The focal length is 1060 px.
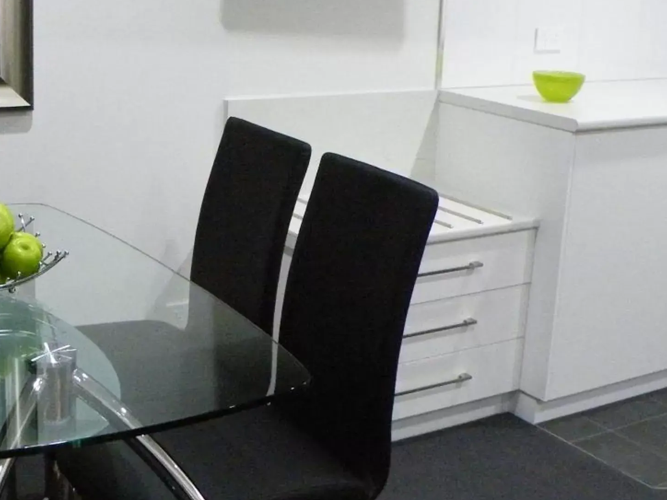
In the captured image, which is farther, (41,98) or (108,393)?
(41,98)

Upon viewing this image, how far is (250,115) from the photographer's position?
3013 millimetres

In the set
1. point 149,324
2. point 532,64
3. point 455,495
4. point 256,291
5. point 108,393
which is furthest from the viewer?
point 532,64

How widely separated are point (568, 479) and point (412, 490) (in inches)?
17.3

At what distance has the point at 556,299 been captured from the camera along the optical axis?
10.2 ft

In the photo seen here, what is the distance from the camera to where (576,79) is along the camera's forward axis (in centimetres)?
326

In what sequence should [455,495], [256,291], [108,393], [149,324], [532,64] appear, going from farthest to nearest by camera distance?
[532,64] > [455,495] > [256,291] > [149,324] > [108,393]

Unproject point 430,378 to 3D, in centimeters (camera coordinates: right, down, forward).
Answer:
(27, 36, 305)

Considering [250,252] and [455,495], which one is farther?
[455,495]

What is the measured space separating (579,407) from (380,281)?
1664 millimetres

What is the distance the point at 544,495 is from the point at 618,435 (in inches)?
19.1

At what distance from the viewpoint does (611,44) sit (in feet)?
12.5

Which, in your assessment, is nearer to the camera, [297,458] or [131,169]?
[297,458]

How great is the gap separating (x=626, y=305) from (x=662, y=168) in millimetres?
426

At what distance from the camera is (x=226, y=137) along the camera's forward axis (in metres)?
2.49

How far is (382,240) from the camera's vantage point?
194cm

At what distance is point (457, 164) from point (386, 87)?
339mm

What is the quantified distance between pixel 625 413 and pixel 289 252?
49.3 inches

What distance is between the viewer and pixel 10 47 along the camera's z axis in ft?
8.43

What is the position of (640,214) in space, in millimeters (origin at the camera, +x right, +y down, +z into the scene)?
(905, -111, 3251)

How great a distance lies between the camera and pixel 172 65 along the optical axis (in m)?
2.86

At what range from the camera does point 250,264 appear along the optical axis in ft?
7.60

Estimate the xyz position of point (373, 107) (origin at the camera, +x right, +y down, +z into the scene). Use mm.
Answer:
(123, -441, 3274)
